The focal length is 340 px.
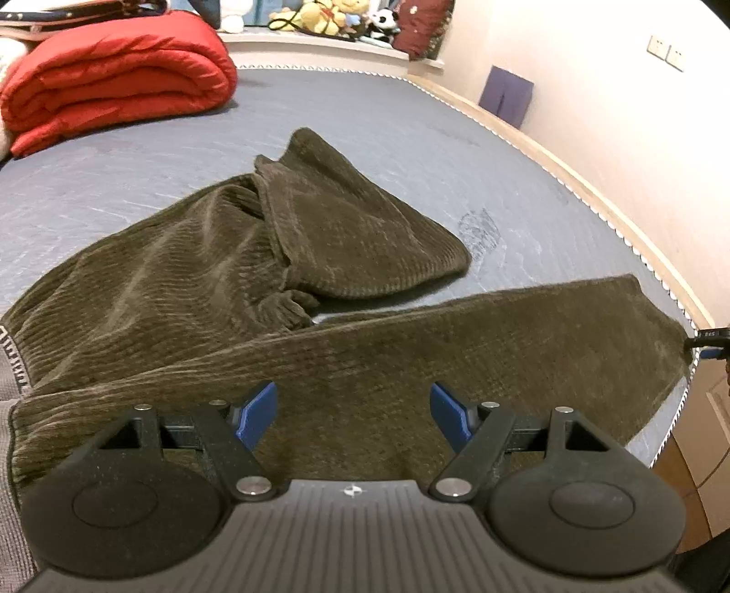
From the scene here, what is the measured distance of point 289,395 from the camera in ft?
0.75

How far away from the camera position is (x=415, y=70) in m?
1.27

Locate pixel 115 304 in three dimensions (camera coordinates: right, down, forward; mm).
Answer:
(-233, 4, 253)

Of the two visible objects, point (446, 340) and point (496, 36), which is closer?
point (446, 340)

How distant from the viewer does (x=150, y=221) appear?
0.34 metres

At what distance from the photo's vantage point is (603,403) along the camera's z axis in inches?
11.66

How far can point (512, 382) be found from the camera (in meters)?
0.29

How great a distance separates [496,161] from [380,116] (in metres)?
0.33

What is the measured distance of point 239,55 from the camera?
98.4cm

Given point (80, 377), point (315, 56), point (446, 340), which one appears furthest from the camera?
point (315, 56)

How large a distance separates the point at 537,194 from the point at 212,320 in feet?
2.44

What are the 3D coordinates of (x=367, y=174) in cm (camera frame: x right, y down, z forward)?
(1.0, -21.5, 54.7)

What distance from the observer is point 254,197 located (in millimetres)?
375

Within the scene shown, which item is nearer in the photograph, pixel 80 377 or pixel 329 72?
pixel 80 377

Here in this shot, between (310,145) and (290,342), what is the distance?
1.061 ft

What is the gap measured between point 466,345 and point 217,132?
59.7cm

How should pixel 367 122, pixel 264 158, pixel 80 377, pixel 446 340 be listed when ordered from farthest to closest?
pixel 367 122
pixel 264 158
pixel 446 340
pixel 80 377

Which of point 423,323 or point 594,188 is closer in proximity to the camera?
point 423,323

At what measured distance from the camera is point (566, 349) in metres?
0.34

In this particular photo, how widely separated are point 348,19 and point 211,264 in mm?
1459

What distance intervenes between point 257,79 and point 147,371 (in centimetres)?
106.4

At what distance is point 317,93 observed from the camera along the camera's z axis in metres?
0.85

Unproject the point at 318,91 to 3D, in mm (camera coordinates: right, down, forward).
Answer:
(-133, -643, 880)
